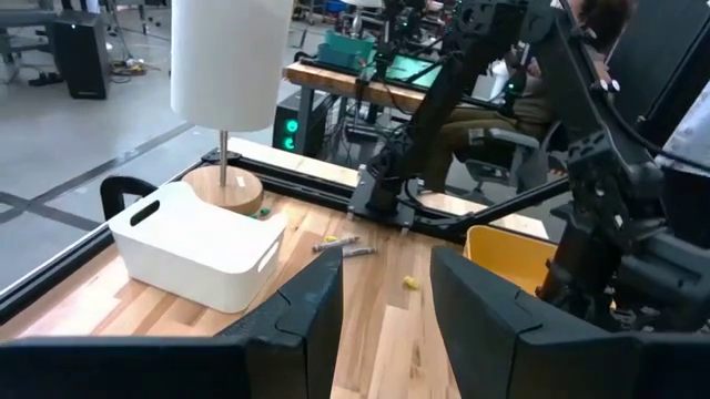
**What distance is the spot at pixel (608, 190) from the camera at?
A. 30.8 inches B. 46.5 inches C. 20.5 inches D. 13.6 inches**
D

**From the camera's point of view, is the spot at pixel (32, 251) or the spot at pixel (173, 44) farther away?
A. the spot at pixel (32, 251) B. the spot at pixel (173, 44)**
A

**What's the z-distance of the spot at pixel (571, 64) from the camera?
A. 14.6 inches B. 23.0 inches**
A

